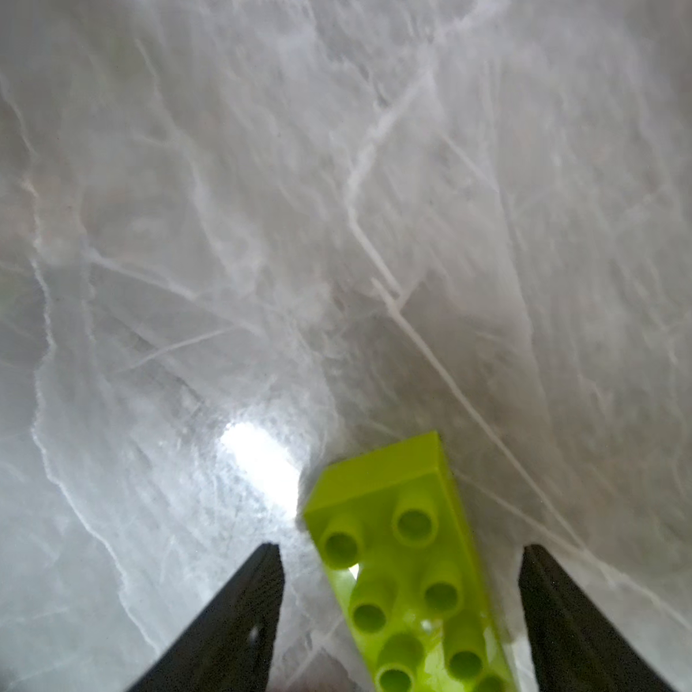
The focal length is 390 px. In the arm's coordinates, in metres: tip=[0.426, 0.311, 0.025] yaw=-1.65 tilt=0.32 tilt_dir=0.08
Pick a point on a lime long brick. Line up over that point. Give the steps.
Lime long brick: at (405, 575)
Where the gripper would land: (402, 566)
Error right in the picture ≈ 0.002 m
Error up in the picture ≈ 0.006 m (measured parallel to the ground, though from here the point appears below the landing spot)
Picture right, in the arm's axes = (cos(yaw), sin(yaw)) = (cos(-1.65), sin(-1.65)) = (-0.079, -0.997)
Picture up, in the arm's axes = (-sin(yaw), cos(yaw)) = (0.997, -0.079)
Move = error right · picture right + error up · picture up = 0.002 · (-0.079, -0.997) + 0.006 · (0.997, -0.079) = (0.006, -0.002) m
Goal = tip + move = (0.426, 0.311) + (0.006, -0.002) = (0.432, 0.309) m
Length of the move = √(0.006² + (-0.002)²) = 0.006 m
Lined up before moving (within 0.02 m)? 0.006 < 0.02, so yes
